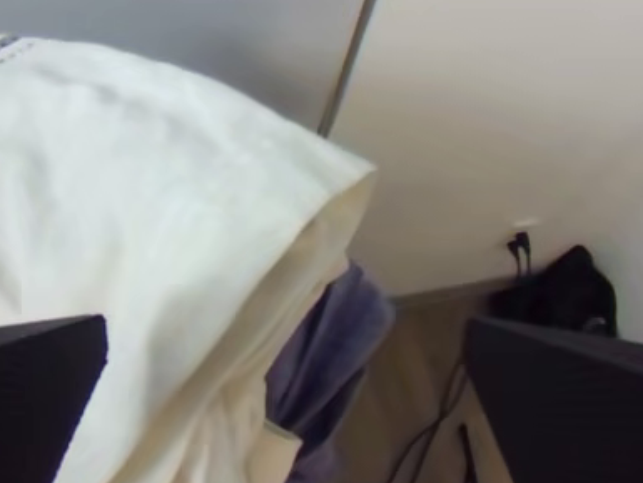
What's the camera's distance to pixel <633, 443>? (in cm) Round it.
6

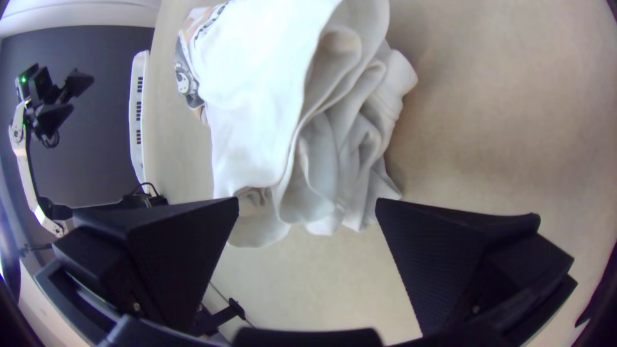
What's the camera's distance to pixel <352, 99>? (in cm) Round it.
10

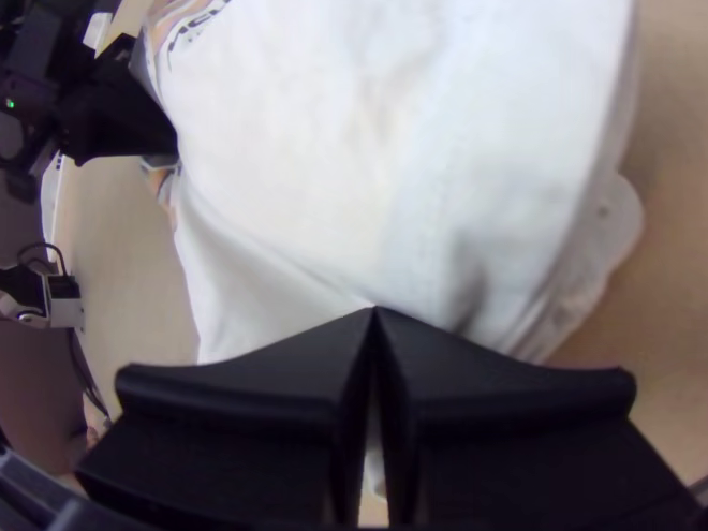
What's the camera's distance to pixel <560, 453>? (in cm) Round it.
4

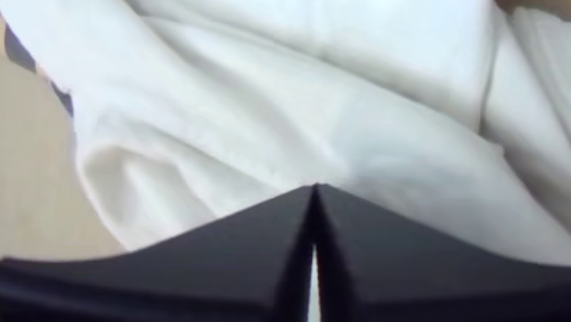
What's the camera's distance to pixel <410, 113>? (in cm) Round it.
11

